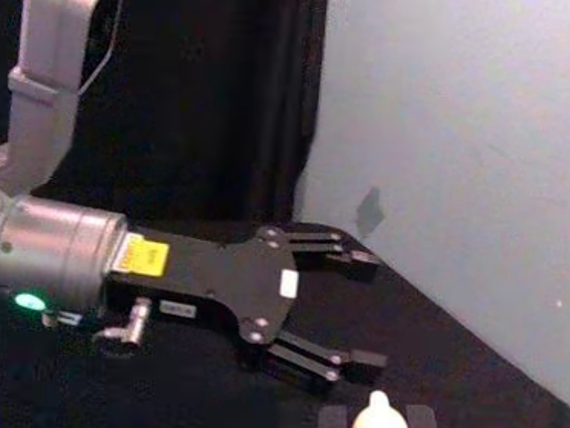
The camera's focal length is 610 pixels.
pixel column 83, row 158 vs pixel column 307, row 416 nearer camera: Pixel column 307, row 416.
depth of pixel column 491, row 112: 0.585 m.
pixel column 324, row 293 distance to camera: 0.651 m.
